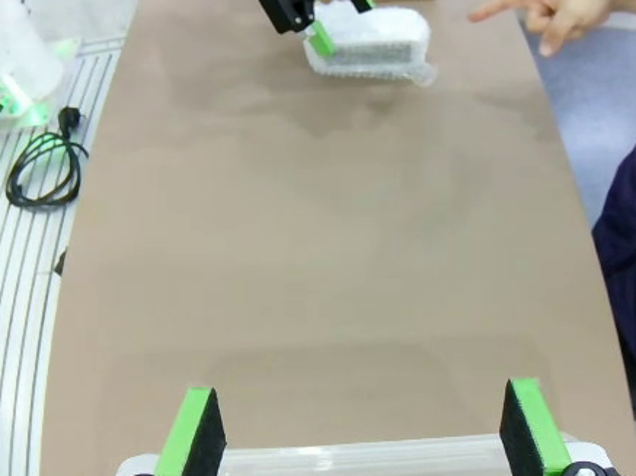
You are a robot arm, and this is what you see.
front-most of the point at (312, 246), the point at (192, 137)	the point at (312, 246)
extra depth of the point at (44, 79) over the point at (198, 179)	0.262 metres
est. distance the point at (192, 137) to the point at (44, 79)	0.457 metres
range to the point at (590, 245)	0.529 metres
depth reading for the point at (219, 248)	0.564 metres
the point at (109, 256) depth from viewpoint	0.571 metres
